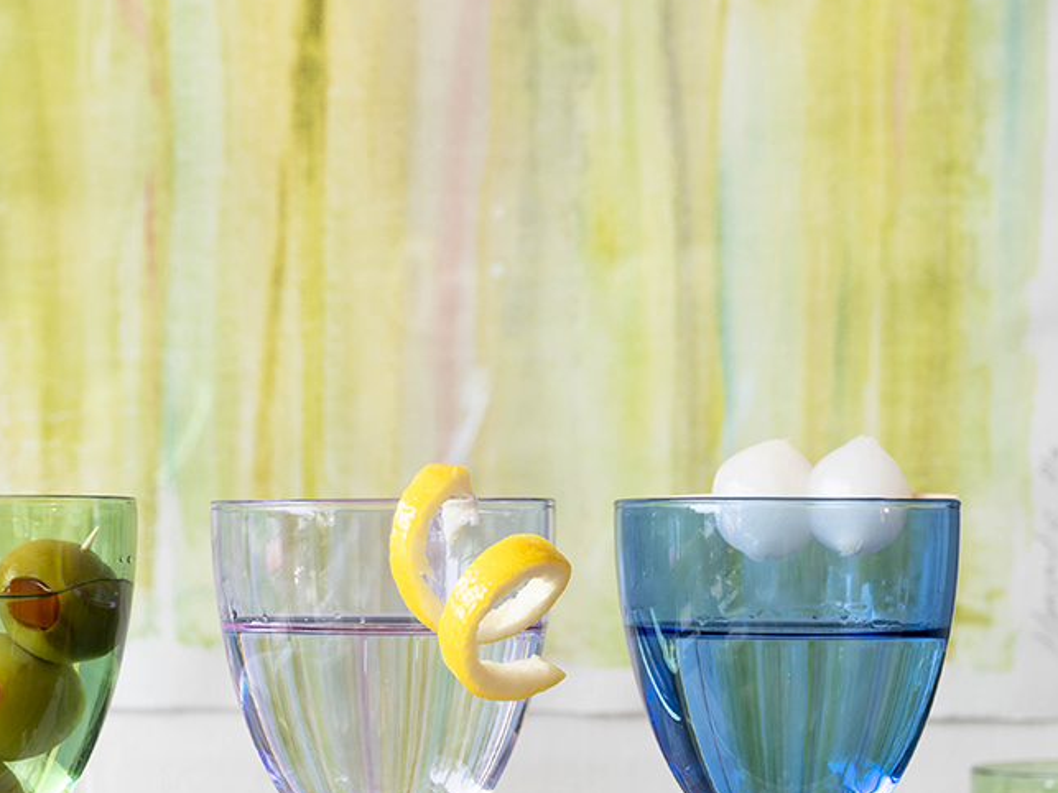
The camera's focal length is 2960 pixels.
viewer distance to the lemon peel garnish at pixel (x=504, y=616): 55.7 centimetres
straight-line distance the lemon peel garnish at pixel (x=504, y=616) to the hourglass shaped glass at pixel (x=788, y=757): 7.0 centimetres
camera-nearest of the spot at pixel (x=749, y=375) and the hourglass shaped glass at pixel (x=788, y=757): the hourglass shaped glass at pixel (x=788, y=757)
